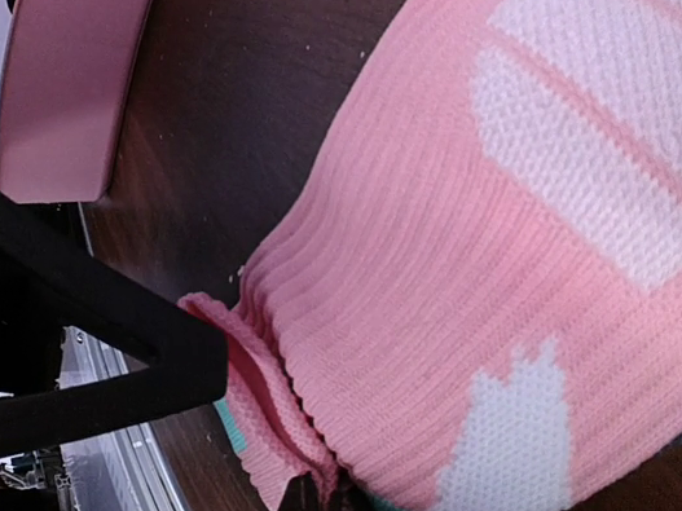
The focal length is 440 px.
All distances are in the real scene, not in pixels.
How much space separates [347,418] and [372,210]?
4.2 cm

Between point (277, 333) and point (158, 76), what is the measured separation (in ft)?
0.54

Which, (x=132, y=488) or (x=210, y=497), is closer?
(x=210, y=497)

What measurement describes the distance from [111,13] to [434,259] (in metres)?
0.25

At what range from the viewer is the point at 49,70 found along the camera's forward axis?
200 millimetres

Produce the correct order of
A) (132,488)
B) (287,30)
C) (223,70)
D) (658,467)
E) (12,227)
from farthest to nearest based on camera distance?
(132,488) → (223,70) → (287,30) → (12,227) → (658,467)

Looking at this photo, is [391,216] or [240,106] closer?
[391,216]

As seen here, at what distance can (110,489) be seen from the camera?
29.4 cm

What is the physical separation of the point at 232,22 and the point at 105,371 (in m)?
0.25

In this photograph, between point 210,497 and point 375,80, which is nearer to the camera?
point 375,80

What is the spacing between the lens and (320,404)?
0.09 metres

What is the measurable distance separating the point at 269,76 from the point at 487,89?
7.7 cm

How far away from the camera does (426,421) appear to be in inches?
2.87

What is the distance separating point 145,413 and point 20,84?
22.4 centimetres

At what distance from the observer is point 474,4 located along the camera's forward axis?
0.207ft

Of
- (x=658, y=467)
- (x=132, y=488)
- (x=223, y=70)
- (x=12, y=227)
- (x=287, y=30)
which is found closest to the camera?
(x=658, y=467)

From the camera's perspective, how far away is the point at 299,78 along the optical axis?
11.0cm

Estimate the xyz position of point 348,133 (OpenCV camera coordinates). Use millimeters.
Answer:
(2, -26, 91)

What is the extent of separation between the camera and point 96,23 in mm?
206

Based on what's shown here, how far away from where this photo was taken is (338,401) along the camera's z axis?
0.09 meters

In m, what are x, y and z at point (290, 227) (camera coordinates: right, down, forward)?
(-0.012, -0.007, 0.106)

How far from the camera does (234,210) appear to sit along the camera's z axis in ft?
0.44

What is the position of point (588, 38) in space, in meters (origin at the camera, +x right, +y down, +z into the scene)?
(0.034, -0.030, 0.049)
